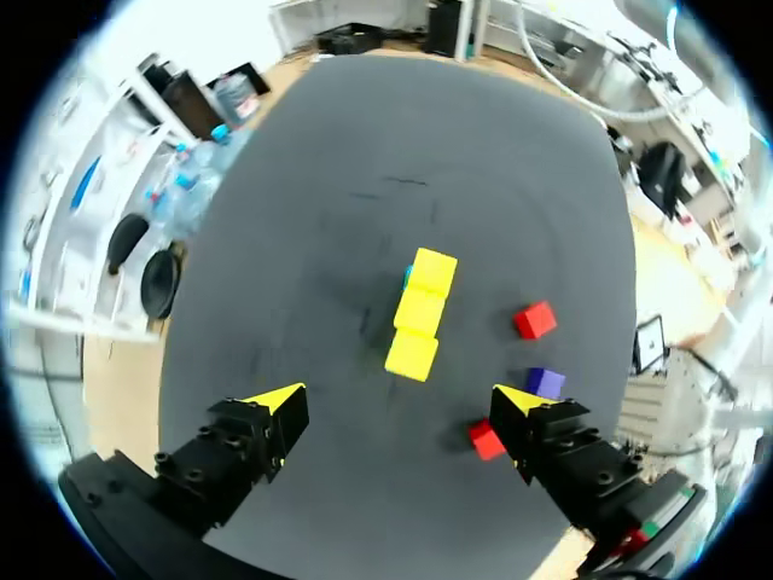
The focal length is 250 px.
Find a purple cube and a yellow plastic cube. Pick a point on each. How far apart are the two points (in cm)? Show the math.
Purple cube: at (544, 383), depth ~ 21.8 cm
Yellow plastic cube: at (419, 311), depth ~ 17.7 cm
Offset across the image ~ 15.6 cm
Depth offset = 21.8 - 17.7 = 4.1 cm
Straight-line distance = sqrt(offset across the image**2 + depth offset**2) = sqrt(15.6**2 + 4.1**2) = 16.1 cm
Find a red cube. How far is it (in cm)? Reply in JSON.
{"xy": [535, 320], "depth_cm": 23.2}
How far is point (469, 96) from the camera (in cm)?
34.0
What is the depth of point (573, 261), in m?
0.275
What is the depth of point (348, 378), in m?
0.255
